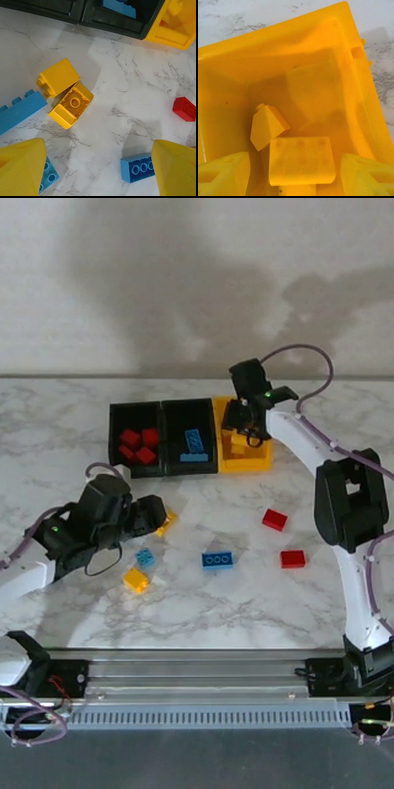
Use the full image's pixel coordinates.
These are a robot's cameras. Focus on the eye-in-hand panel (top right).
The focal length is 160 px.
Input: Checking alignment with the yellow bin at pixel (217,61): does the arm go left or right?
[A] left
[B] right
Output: A
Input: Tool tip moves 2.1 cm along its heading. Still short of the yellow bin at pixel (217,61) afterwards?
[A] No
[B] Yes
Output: B
